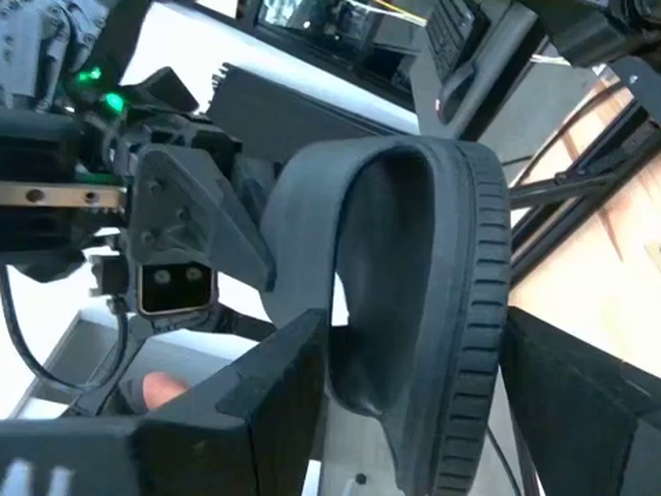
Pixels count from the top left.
Q1. The point at (424, 341) to the point at (610, 411), how far, in centimeters?
A1. 4.2

Q2. Can you tell me whether the point at (468, 371) or the point at (121, 199) is closer to the camera?
A2. point at (468, 371)

Q3. What's farther from the viewpoint: the point at (610, 411) or the point at (380, 55)?
A3. point at (380, 55)

